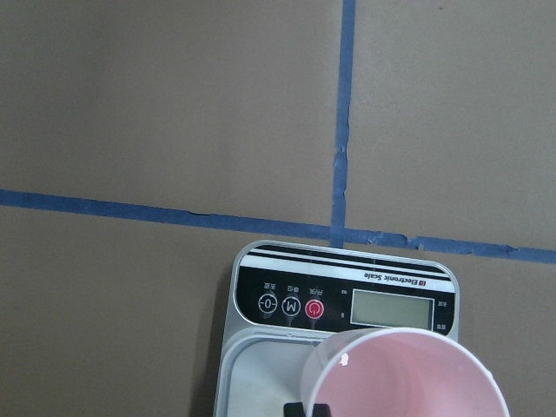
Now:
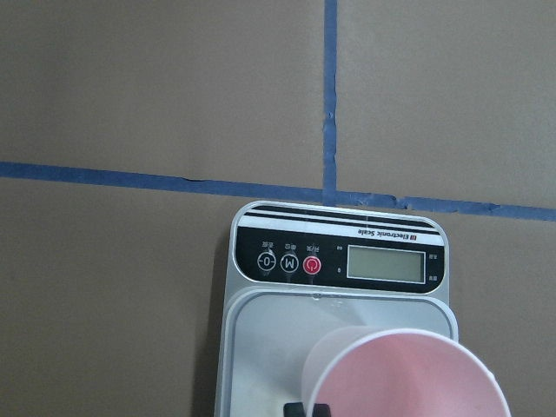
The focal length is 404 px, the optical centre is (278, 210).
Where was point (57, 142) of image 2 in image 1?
[65, 172]
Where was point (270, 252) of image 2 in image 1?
[272, 294]
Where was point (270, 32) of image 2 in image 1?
[283, 62]
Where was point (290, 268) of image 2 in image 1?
[292, 311]
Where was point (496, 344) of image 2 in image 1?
[506, 395]
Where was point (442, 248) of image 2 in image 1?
[453, 294]
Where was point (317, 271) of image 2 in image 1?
[319, 315]
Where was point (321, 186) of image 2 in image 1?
[329, 223]
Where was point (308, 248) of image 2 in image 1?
[311, 290]
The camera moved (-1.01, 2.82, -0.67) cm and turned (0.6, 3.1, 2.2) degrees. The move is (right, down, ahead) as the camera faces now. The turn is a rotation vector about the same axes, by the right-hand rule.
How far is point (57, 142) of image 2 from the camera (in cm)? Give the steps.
Match in image 1: (65, 172)
Lens distortion: small
With the camera's turn undone = (65, 172) rotated by (-0.6, -3.1, -2.2) degrees = (35, 184)
Disparity in y = 184 - 142 = 42 px
Pixels from centre = 184 - 210 = -26 px
Depth = (focal length * move down - pixels from centre * move ahead) / disparity = (404 * 2.82 - (-26) * (-0.67)) / 42 = (1139.28 - 17.42) / 42 = 1121.86 / 42 = 26.7 cm
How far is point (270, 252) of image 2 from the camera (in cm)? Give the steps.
Match in image 1: (272, 294)
Lens distortion: small
With the camera's turn undone = (272, 294) rotated by (-0.6, -3.1, -2.2) degrees = (253, 299)
Disparity in y = 299 - 252 = 47 px
Pixels from centre = 299 - 210 = 89 px
Depth = (focal length * move down - pixels from centre * move ahead) / disparity = (404 * 2.82 - 89 * (-0.67)) / 47 = (1139.28 - (-59.63)) / 47 = 1198.91 / 47 = 25.5 cm
